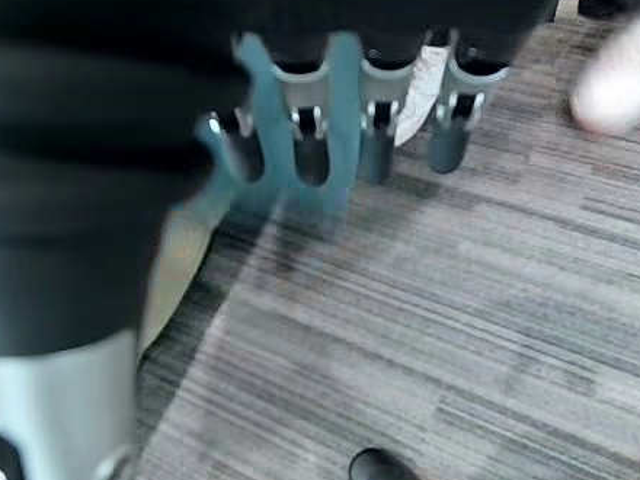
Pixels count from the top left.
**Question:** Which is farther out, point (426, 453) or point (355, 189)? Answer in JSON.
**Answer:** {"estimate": "point (355, 189)"}

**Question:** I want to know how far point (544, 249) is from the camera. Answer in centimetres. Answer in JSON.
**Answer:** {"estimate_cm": 58.5}

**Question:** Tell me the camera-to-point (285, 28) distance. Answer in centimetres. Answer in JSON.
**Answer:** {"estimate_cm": 8.4}

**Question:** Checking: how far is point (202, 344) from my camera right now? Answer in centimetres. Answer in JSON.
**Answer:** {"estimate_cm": 65.8}

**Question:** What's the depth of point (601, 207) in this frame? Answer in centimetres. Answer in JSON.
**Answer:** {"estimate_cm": 58.7}

